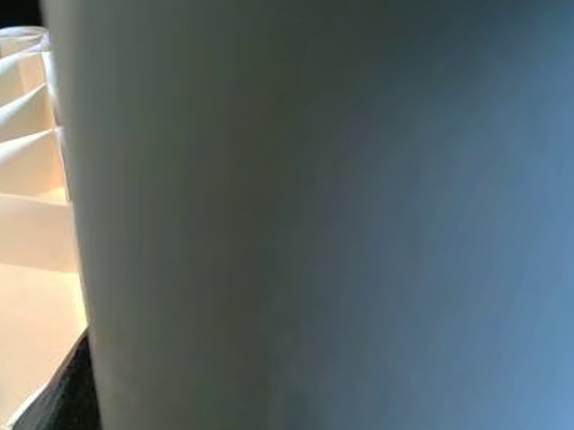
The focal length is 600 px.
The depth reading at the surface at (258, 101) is 4.7 centimeters.
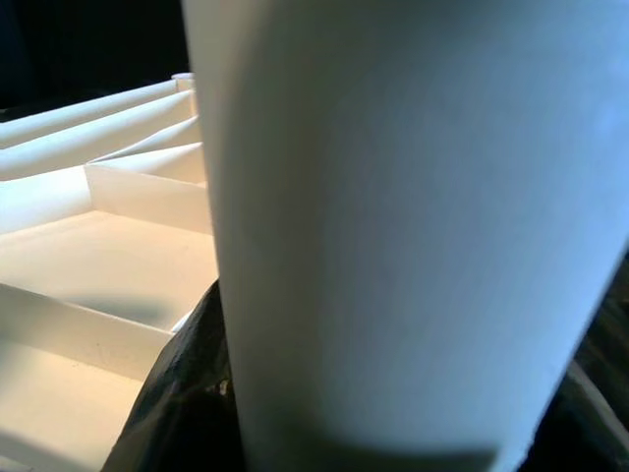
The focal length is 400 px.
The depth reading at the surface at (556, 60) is 4.2 centimeters.
